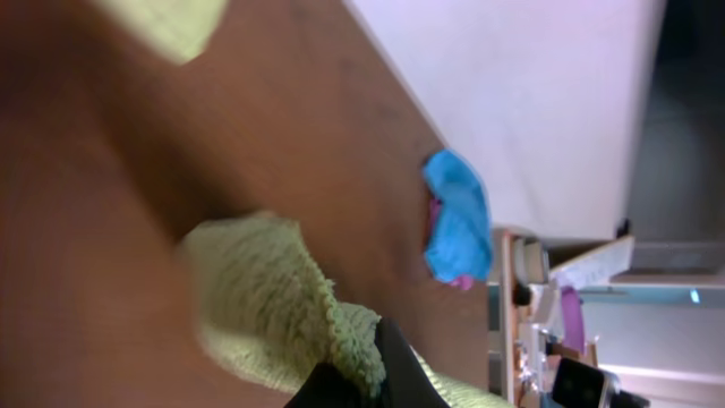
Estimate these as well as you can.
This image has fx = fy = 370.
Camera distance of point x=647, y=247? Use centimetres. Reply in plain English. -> Along the camera's viewing axis, point x=647, y=247 is 154.6 centimetres out.
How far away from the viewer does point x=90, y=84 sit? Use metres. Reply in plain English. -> Point x=90, y=84 sits 0.216 metres from the camera.
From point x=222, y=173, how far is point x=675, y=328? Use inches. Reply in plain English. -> Taking depth into account, point x=222, y=173 and point x=675, y=328 are 130.5 inches apart.
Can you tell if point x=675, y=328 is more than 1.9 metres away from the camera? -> yes
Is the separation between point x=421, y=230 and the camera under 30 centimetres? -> no
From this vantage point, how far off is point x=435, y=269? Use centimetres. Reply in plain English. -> The z-distance from the camera to point x=435, y=269 is 67.9 centimetres.
